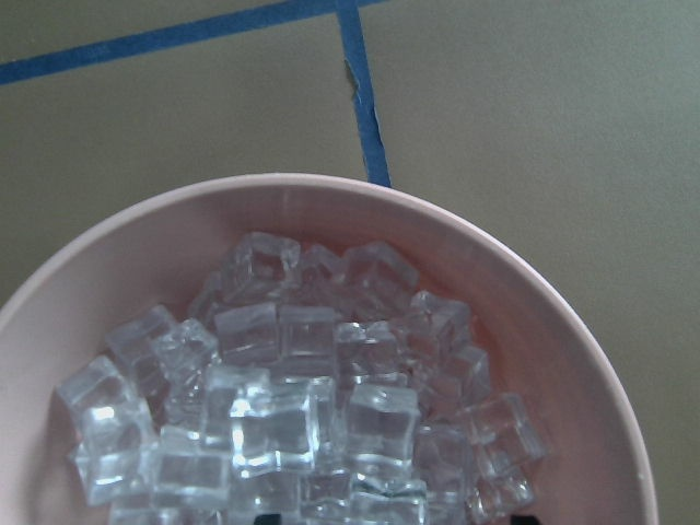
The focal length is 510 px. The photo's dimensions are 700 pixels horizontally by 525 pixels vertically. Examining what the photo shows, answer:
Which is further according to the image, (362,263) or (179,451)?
(362,263)

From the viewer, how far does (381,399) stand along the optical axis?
170 millimetres

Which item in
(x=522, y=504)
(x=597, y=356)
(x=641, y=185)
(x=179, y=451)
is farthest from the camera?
(x=641, y=185)

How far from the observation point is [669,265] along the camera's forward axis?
0.757ft

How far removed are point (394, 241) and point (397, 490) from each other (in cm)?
8.3

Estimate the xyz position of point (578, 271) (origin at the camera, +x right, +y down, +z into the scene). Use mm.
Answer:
(104, 5, 233)

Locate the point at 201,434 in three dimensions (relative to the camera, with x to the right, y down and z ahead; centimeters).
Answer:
(-5.0, 5.9, 17.1)

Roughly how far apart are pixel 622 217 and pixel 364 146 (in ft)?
0.405

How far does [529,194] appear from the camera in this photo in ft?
0.770

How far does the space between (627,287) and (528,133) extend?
3.29 inches

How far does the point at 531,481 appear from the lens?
0.613ft

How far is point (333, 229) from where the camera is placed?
0.179 m

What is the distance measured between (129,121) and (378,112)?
0.121 meters

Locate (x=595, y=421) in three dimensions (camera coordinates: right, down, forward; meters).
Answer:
(0.071, 0.047, 0.148)

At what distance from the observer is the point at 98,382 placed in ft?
0.600

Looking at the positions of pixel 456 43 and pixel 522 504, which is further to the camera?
pixel 456 43

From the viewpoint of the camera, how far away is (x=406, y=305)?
0.190 meters

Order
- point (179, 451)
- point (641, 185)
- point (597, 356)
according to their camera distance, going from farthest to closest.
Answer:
point (641, 185) > point (179, 451) > point (597, 356)

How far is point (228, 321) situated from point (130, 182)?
0.102 m

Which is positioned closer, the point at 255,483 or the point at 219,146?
the point at 255,483

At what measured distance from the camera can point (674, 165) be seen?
0.761ft

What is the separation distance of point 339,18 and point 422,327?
15.3 centimetres

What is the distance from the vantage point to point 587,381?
14.3 centimetres
